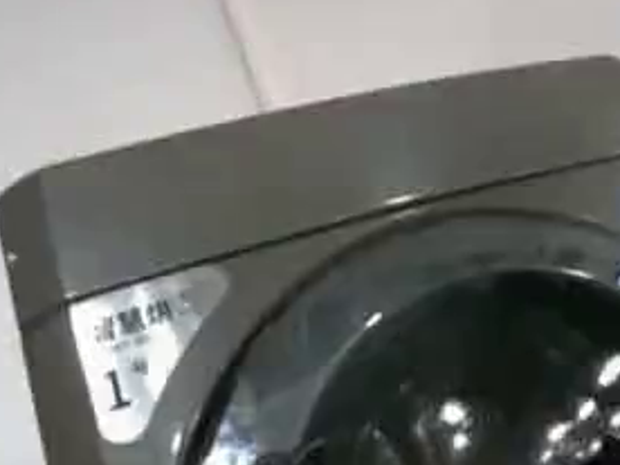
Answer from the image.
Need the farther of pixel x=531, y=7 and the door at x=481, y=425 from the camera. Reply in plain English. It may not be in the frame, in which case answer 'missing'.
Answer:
Pixel x=531, y=7 is the farther one.
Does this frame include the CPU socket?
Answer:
No.
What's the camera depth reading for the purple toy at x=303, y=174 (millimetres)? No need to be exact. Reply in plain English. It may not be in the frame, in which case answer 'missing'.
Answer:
missing
